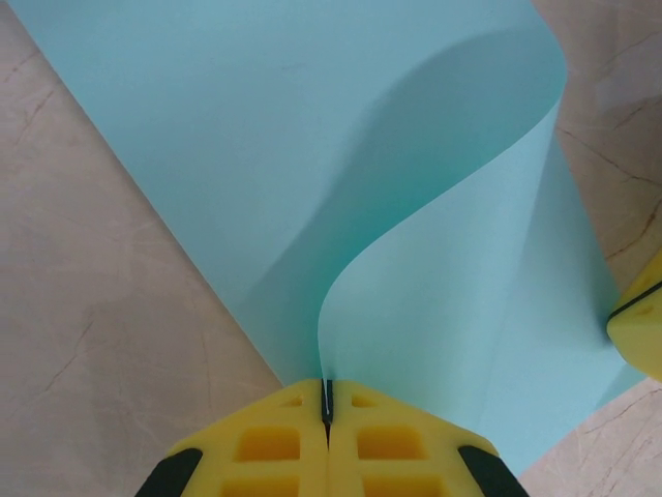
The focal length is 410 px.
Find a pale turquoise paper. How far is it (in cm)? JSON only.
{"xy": [341, 155], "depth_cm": 9.1}
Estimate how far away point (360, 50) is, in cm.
8.9
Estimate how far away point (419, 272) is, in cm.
10.0
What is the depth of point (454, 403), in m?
0.109
